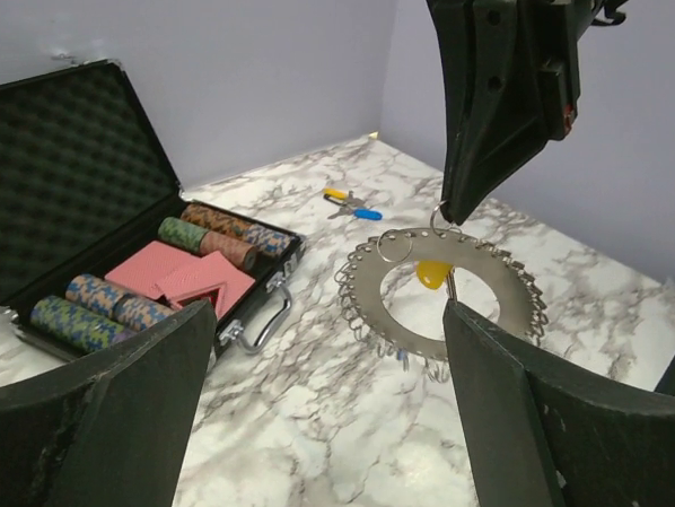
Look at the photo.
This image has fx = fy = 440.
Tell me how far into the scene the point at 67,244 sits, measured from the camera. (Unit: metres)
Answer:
0.543 metres.
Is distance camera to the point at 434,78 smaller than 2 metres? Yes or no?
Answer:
Yes.
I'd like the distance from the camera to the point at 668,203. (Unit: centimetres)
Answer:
67.2 centimetres.
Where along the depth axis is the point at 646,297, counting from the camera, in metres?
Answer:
0.645 metres.
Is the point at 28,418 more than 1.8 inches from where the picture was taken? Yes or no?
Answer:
Yes.
